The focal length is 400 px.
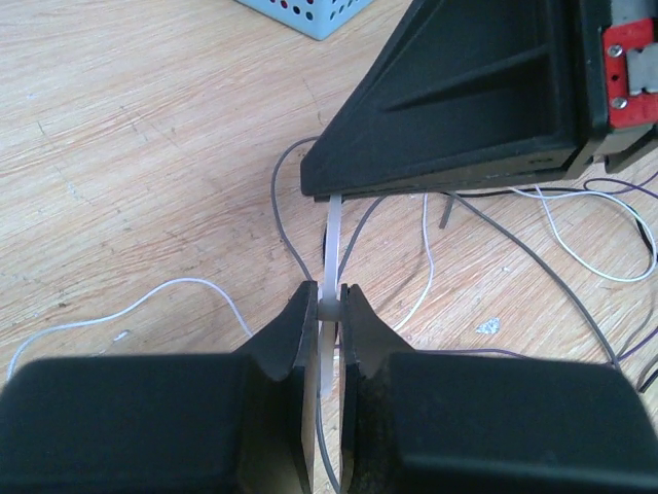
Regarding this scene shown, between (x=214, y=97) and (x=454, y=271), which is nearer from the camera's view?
(x=454, y=271)

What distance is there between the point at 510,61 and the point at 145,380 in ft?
0.338

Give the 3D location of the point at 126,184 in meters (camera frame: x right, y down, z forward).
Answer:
(-0.143, -0.045, 0.282)

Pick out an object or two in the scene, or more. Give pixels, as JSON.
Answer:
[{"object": "zip tie", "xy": [334, 232]}]

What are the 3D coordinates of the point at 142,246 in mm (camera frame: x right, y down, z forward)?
(-121, -1, 259)

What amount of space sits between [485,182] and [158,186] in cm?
23.3

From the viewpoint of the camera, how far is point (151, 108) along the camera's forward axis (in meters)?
0.323

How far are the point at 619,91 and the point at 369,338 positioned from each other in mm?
70

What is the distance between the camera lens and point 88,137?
301 mm

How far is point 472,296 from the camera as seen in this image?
0.262 meters

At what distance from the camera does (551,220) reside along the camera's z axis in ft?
0.989

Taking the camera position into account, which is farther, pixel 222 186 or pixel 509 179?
pixel 222 186

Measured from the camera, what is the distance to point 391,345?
0.283 feet

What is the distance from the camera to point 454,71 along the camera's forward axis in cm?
11.1

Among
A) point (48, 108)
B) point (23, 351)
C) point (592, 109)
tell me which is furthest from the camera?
point (48, 108)

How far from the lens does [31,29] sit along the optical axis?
0.358 metres

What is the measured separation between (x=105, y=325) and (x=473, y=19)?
0.768 ft

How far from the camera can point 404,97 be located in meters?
0.117
